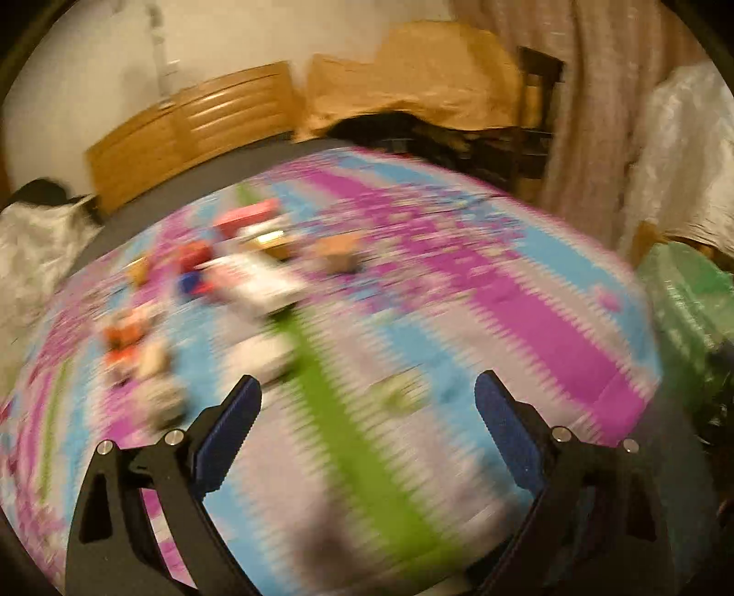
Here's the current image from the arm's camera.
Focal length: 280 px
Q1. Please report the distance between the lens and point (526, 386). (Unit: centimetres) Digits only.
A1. 18.9

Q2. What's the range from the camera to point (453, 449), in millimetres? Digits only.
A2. 166

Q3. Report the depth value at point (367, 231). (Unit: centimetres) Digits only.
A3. 39.8

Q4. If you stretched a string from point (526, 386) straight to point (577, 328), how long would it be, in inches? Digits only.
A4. 3.6

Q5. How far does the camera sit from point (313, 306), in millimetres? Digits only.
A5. 296

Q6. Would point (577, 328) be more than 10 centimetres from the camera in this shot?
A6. Yes.

